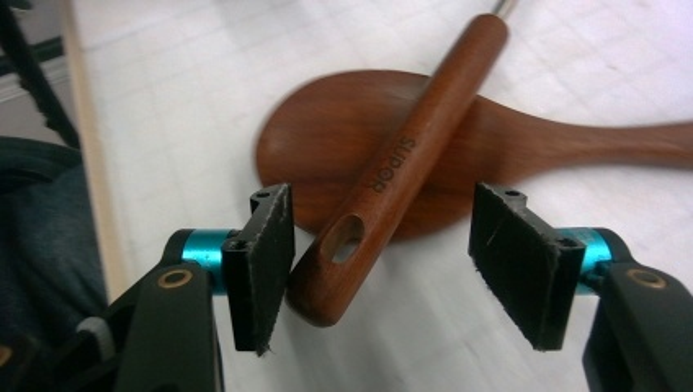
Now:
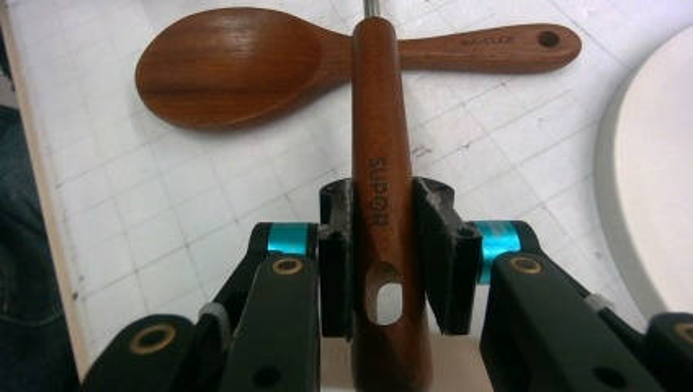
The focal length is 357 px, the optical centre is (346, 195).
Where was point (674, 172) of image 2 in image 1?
out of view
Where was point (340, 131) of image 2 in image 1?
hidden
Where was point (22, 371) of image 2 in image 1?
out of view
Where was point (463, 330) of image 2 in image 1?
on the gripper
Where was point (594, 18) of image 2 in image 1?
out of view
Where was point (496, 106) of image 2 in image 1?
out of view
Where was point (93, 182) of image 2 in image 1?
hidden
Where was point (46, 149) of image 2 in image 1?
[128, 244]
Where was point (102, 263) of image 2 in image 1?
out of view
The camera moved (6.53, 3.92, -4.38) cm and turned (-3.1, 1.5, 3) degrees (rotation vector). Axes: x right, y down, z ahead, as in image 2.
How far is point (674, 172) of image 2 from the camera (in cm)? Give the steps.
Match in image 1: out of view, so can't triangulate
Depth ≈ 14.2 cm
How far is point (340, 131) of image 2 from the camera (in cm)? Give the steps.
Match in image 1: hidden, so can't triangulate
Depth ≈ 17.1 cm
